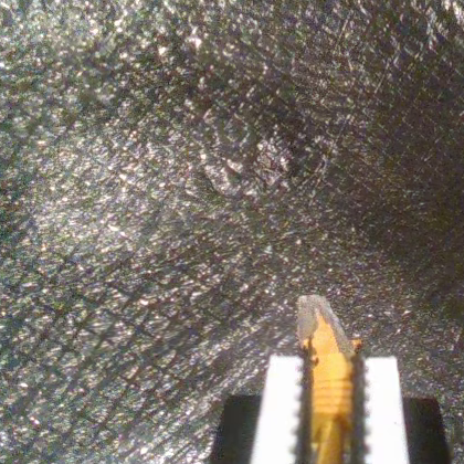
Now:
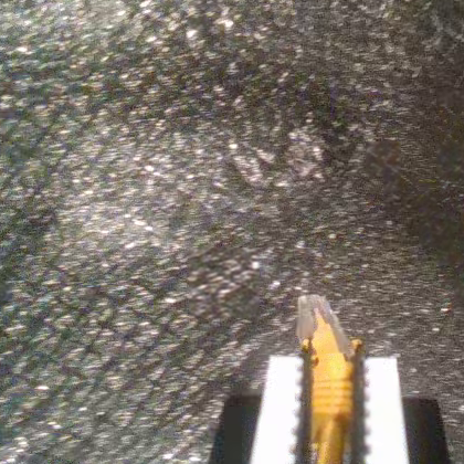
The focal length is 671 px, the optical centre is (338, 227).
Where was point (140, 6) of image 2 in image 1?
[113, 24]
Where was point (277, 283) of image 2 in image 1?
[246, 286]
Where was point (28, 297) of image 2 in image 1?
[7, 299]
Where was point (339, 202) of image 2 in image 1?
[305, 210]
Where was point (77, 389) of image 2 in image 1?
[56, 386]
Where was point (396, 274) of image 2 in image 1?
[359, 278]
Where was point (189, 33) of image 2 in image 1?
[160, 50]
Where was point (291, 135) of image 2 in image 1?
[258, 146]
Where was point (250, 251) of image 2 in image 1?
[220, 255]
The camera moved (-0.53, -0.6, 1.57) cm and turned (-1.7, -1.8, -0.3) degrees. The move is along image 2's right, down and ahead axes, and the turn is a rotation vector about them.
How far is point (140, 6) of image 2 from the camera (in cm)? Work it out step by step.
Same point in image 1: (113, 24)
Lens distortion: small
Without the rotation = (113, 24) rotated by (1.7, 1.8, 0.3) degrees = (135, 3)
Shift in x = 135 - 140 = -5 px, too small to triangulate
Depth by eye ≈ 23.5 cm
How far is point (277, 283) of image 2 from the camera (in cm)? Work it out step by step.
Same point in image 1: (246, 286)
Lens distortion: small
Without the rotation = (246, 286) rotated by (1.7, 1.8, 0.3) degrees = (267, 265)
Shift in y = 265 - 283 = -18 px
Pixels from centre = 265 - 227 = 38 px
Depth = (focal length * move down - pixels from centre * move ahead) / shift = (671 * (-0.6) - 38 * 1.57) / (-18) = (-402.6 - 59.66) / (-18) = -462.26 / (-18) = 25.7 cm
